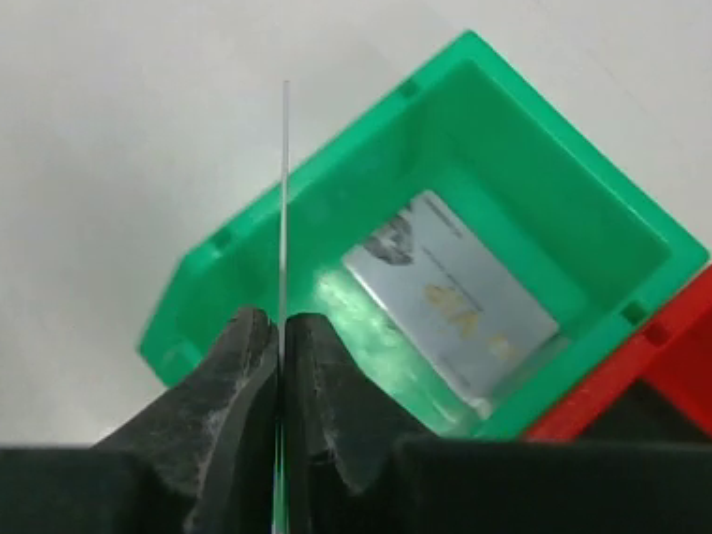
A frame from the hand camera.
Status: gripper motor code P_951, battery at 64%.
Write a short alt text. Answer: Dark gripper fingers above a green bin holding a silver-grey card.
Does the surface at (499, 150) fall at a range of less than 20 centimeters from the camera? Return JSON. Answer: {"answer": false}
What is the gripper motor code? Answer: P_951
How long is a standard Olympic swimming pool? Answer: An Olympic swimming pool is 50 metres long.
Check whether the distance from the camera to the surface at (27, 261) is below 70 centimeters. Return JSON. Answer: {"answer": true}
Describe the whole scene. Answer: A green plastic bin sits on a pale surface with a silver-grey card lying inside it. Part of a red bin shows at the right edge. Dark gripper fingers reach in from the bottom of the view, with a thin strip sticking up between them.
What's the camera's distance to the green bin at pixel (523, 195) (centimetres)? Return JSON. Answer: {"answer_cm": 30.3}
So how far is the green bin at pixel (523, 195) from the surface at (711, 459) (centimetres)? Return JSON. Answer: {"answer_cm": 27.7}
